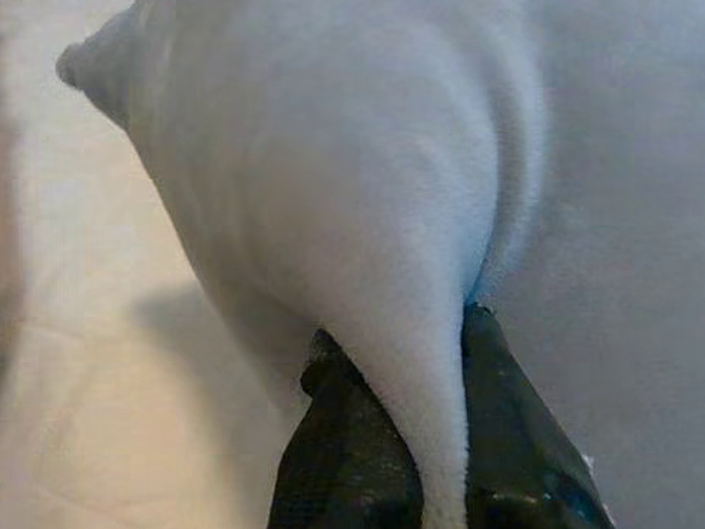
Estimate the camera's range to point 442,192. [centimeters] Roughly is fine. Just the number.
8
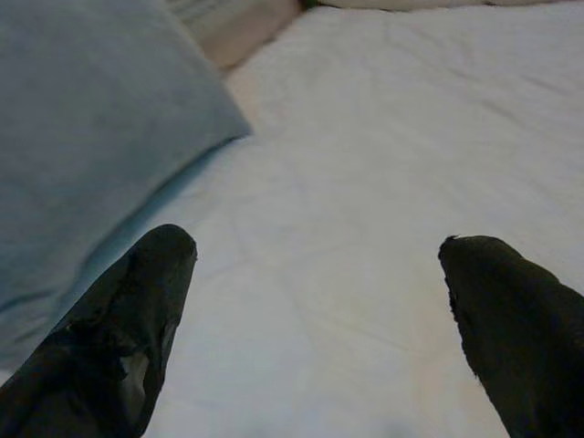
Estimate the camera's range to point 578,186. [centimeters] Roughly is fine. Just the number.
38
